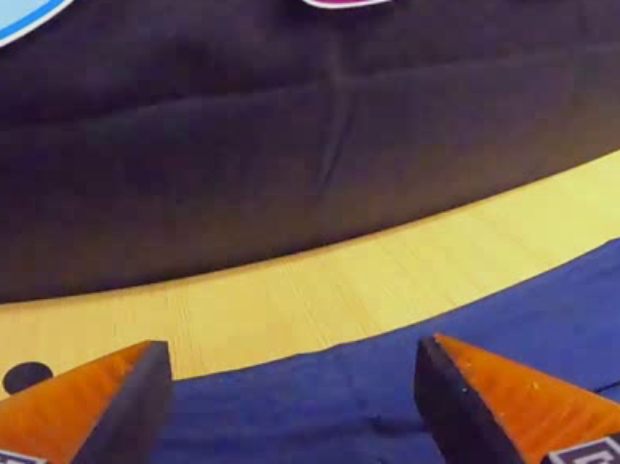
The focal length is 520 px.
What distance is the spot at pixel x=63, y=151 from the camera at? Reply in plain English.
Answer:
The spot at pixel x=63, y=151 appears at a camera distance of 358 millimeters.
Between the spot at pixel x=454, y=400 and the spot at pixel x=249, y=418, how far is it? Reply in plain English.
Answer:
The distance from the spot at pixel x=249, y=418 to the spot at pixel x=454, y=400 is 317 millimeters.
How far apart are the spot at pixel x=63, y=151 and the spot at pixel x=197, y=282 in real space, point to point? Reply in plain English.
Answer:
The real-world distance between the spot at pixel x=63, y=151 and the spot at pixel x=197, y=282 is approximately 237 millimeters.
